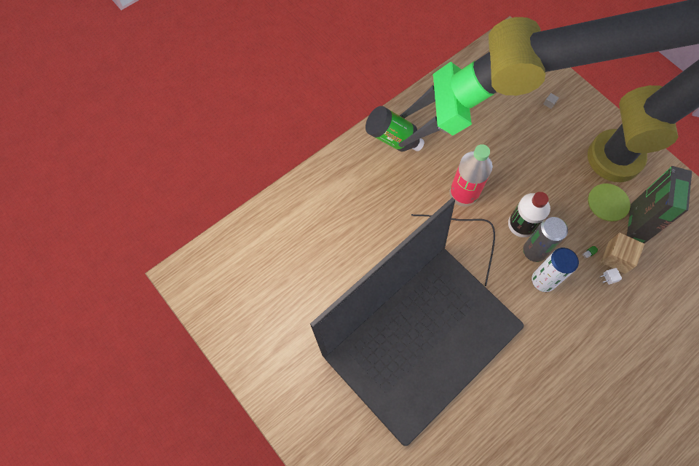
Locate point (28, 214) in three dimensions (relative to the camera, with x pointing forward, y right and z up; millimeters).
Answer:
(2277, -1250, 72)

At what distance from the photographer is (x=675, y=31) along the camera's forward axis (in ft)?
3.11

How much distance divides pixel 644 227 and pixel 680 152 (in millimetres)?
1443

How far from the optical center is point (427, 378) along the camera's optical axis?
115.5cm

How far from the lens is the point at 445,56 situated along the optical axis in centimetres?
258.3

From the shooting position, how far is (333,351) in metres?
1.17

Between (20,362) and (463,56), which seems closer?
(463,56)

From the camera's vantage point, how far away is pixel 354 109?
2.47 m

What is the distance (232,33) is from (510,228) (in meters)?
1.83

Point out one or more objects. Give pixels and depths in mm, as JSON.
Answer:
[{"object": "block", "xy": [550, 100], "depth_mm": 1393}, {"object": "can", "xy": [555, 269], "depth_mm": 1124}]

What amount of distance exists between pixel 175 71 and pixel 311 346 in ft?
5.83

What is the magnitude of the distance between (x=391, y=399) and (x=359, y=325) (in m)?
0.16

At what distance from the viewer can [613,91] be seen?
99.27 inches

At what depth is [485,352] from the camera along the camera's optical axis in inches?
46.31

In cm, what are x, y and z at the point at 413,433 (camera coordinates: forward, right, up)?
(111.6, 12.3, -38.3)

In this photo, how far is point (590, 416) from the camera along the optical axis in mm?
1143

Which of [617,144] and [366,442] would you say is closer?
[366,442]

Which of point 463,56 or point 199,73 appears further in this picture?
point 199,73
